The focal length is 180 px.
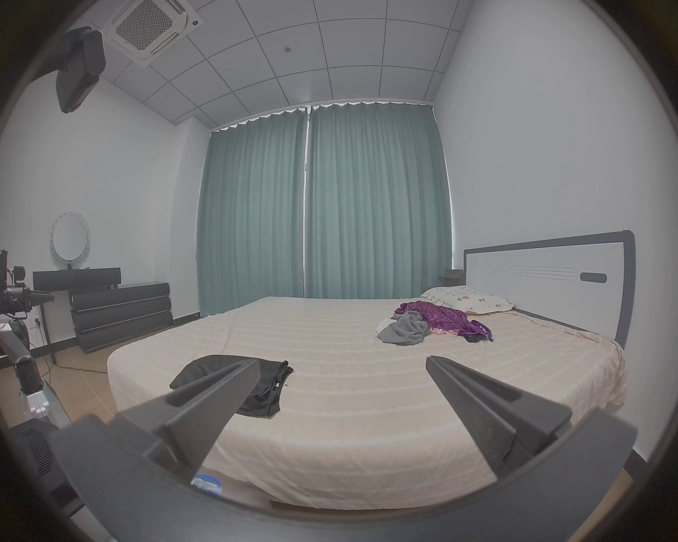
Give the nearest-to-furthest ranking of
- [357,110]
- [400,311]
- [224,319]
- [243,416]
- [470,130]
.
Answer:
[243,416]
[400,311]
[224,319]
[470,130]
[357,110]

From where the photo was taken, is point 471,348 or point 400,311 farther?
point 400,311

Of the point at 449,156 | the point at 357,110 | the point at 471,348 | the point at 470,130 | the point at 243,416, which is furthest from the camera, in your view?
the point at 357,110

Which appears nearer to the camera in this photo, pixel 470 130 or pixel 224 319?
pixel 224 319

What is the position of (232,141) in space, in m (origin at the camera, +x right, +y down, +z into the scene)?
(-1.544, -1.901, 2.092)

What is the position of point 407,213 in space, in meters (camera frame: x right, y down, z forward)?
(0.752, -0.636, 1.884)

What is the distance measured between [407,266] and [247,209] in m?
2.033

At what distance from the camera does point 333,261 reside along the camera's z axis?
1.996 metres

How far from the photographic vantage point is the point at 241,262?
2.124 m

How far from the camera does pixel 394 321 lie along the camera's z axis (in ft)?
2.824

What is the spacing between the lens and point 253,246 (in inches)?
82.60

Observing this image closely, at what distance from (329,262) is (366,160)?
1.261 m

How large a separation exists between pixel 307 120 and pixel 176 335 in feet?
8.683

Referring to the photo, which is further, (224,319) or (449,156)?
(449,156)

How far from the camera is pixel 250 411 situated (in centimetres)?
31.8

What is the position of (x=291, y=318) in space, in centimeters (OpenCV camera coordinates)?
(-28.8, 28.3, 107.8)

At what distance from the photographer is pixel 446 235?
185.7cm

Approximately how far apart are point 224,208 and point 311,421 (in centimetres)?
259.6

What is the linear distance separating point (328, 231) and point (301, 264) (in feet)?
1.550

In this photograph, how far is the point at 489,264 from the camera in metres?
1.182

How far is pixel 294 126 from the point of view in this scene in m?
1.978

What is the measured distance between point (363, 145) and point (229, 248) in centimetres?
208.5

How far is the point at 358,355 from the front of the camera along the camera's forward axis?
2.017 feet
